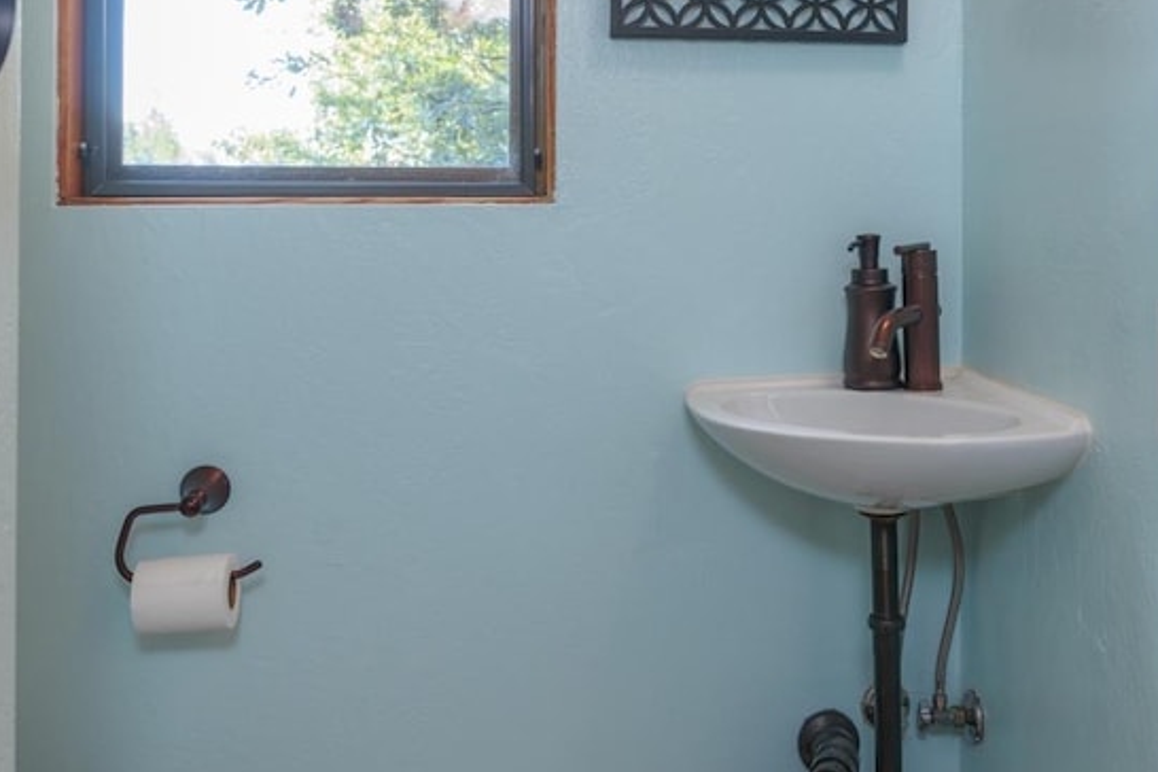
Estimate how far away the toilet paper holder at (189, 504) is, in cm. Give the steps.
Edges: (113, 563), (261, 564)
Physical size ~ 20.0 cm
Size in the image = sqrt((261 - 113)**2 + (564 - 563)**2) = 148 px
Focal length ~ 1190 px
Distance = focal length * physical size / size in the image = 1190 * 20.0 / 148 = 160.8 cm
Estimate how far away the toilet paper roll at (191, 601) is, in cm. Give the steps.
Edges: (128, 595), (240, 595)
Physical size ~ 14.4 cm
Size in the image = 240 - 128 = 112 px
Distance = focal length * physical size / size in the image = 1190 * 14.4 / 112 = 153.0 cm
